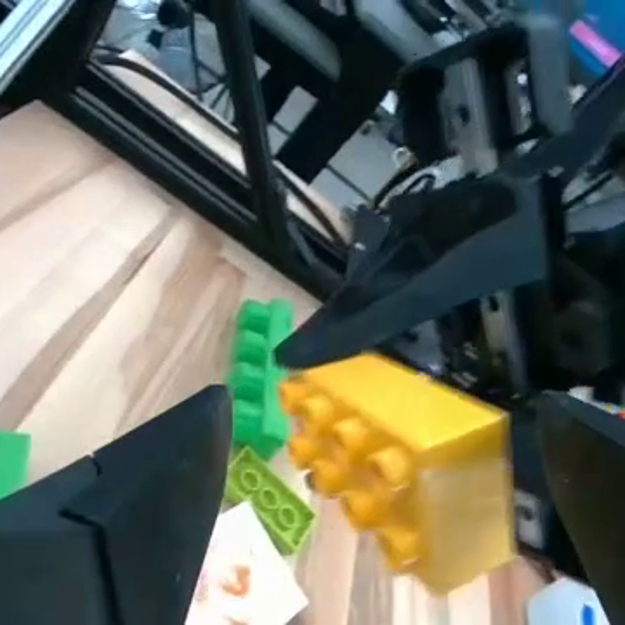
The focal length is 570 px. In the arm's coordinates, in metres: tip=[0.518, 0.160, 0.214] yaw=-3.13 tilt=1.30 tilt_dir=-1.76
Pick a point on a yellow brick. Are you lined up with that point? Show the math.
Yellow brick: at (396, 445)
Where the gripper would land if it went straight down: (380, 421)
Error right in the image ≈ 0.001 m
Error up in the image ≈ -0.006 m
Image right, in the arm's axes = (cos(yaw), sin(yaw)) = (cos(-3.13), sin(-3.13)) = (-1.000, -0.012)
Image up, in the arm's axes = (-sin(yaw), cos(yaw)) = (0.012, -1.000)
Move = error right * image right + error up * image up = 0.001 * (-1.000, -0.012) + (-0.006) * (0.012, -1.000) = (-0.001, 0.006) m
New position = tip + move = (0.518, 0.160) + (-0.001, 0.006) = (0.517, 0.166) m
Length of the move = sqrt((-0.001)^2 + 0.006^2) = 0.006 m
Lined up (within 0.02 m)? 0.006 < 0.02, so yes
